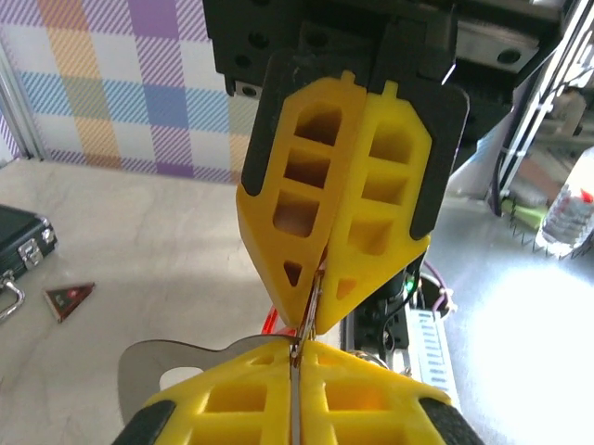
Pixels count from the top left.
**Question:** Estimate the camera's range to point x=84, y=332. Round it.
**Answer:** 46 centimeters

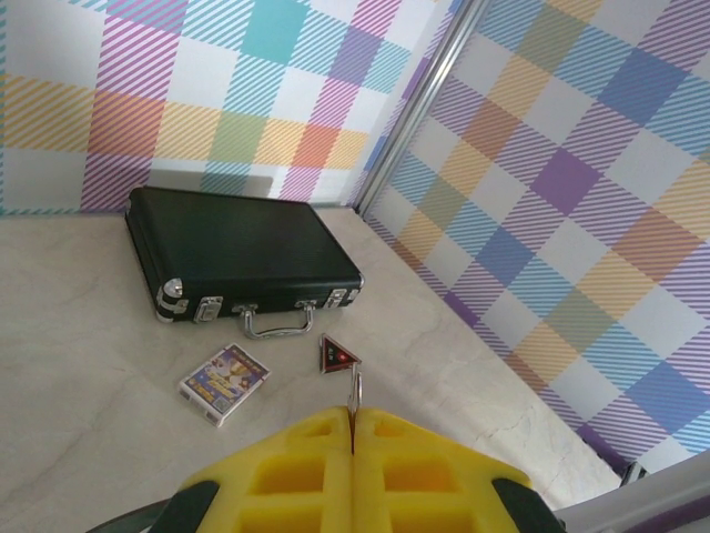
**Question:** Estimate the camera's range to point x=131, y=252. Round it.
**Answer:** 58 centimeters

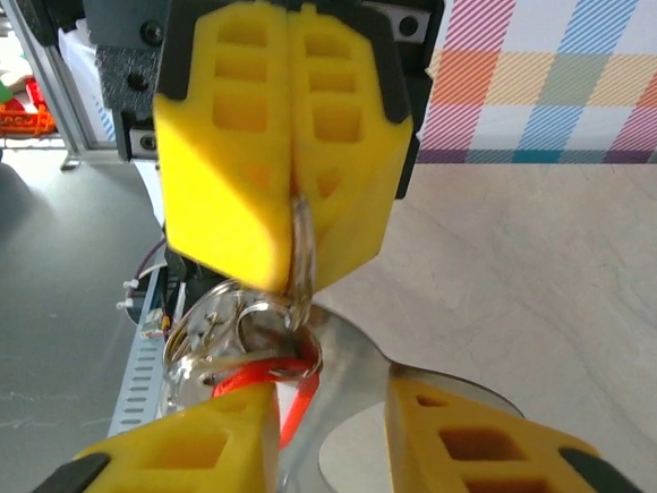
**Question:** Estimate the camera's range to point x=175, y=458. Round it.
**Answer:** 7 centimeters

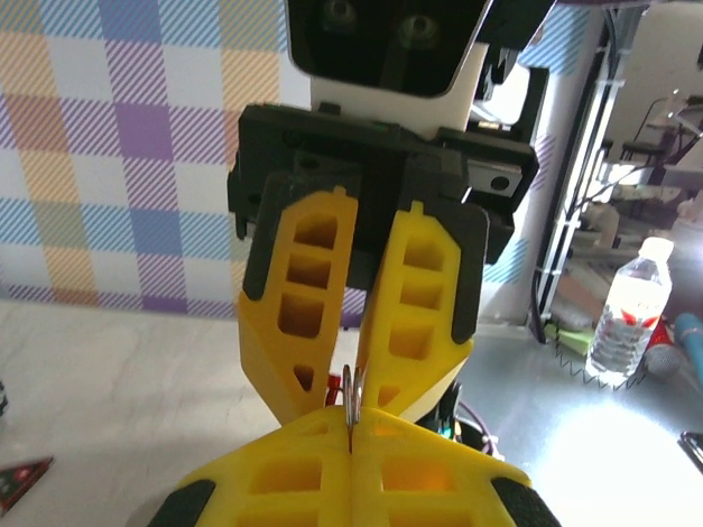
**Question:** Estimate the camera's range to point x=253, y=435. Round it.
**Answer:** 54 centimeters

